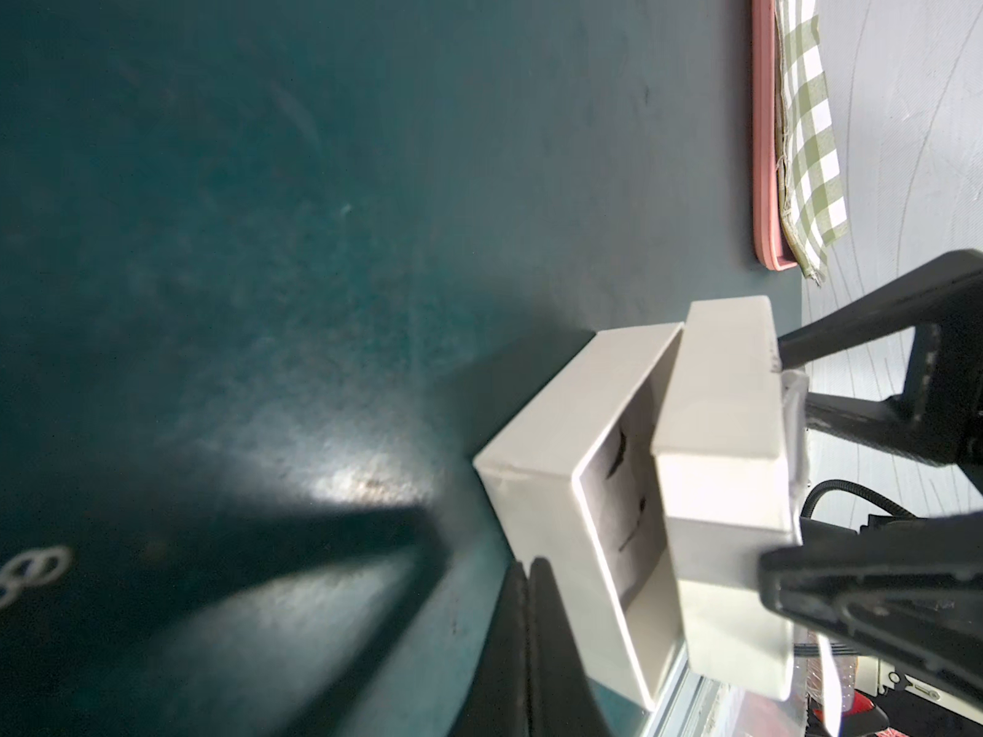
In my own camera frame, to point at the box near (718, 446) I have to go up.
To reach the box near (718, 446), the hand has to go right.
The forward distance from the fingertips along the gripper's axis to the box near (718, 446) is 0.007 meters.
